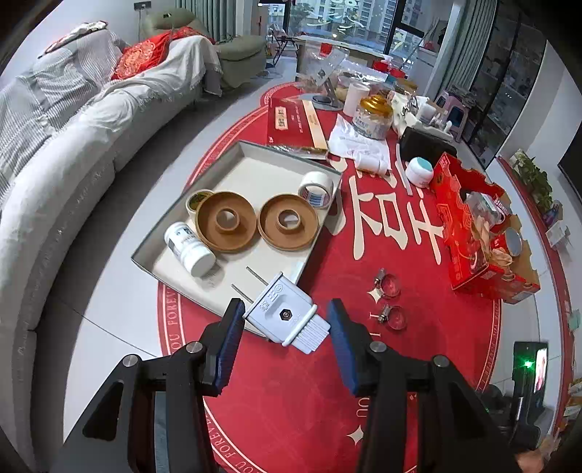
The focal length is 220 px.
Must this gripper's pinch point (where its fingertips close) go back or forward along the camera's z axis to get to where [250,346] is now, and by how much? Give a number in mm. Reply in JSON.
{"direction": "forward", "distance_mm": 107}

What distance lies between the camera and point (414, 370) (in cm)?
6.5

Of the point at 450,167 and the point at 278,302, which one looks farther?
the point at 450,167

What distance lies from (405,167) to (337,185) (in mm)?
227

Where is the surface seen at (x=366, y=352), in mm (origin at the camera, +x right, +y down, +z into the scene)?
(31, 40, 75)

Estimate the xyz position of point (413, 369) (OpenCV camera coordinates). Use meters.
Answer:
(0.048, 0.046, 0.065)

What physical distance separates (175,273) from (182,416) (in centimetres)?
25.5

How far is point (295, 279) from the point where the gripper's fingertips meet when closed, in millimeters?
122

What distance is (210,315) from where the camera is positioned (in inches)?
9.90

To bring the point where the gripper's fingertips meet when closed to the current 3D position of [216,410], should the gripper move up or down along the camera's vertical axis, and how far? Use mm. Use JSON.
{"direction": "down", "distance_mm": 146}

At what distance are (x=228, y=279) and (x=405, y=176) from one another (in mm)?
415

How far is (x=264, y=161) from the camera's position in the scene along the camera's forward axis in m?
0.397

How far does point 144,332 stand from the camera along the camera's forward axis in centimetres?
59.9

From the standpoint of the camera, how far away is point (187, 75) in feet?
2.957

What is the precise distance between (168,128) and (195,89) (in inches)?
12.43

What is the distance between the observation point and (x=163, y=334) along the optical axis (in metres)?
0.231

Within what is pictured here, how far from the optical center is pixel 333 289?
11.15 inches

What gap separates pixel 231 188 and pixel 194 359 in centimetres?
32.4

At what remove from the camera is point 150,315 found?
0.632m

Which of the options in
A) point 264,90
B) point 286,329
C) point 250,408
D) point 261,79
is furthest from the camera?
point 261,79

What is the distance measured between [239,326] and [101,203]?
3.902 feet

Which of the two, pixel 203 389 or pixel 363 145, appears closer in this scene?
pixel 203 389

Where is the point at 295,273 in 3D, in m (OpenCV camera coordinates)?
(0.011, 0.029, 0.262)

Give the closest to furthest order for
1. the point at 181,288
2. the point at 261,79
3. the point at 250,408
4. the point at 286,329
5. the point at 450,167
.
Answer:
the point at 286,329, the point at 250,408, the point at 181,288, the point at 450,167, the point at 261,79

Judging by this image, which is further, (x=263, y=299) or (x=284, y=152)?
(x=284, y=152)

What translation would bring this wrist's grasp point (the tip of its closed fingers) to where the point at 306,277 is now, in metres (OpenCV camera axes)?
(0.027, 0.003, 0.158)

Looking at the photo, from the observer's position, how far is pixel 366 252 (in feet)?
1.039
